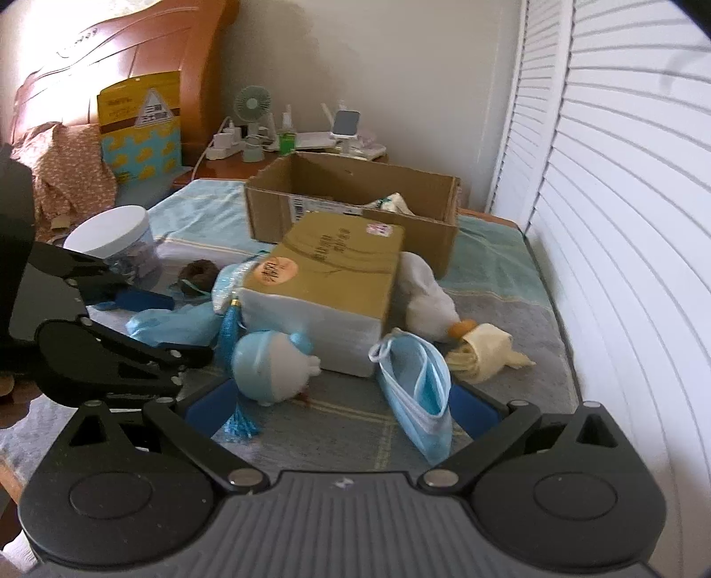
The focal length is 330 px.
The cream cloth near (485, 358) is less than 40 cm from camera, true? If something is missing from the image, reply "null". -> Yes.
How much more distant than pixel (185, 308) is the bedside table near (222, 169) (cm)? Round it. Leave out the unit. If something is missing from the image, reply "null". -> 53
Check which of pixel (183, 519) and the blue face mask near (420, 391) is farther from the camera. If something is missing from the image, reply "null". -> blue face mask near (420, 391)
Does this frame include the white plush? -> Yes.
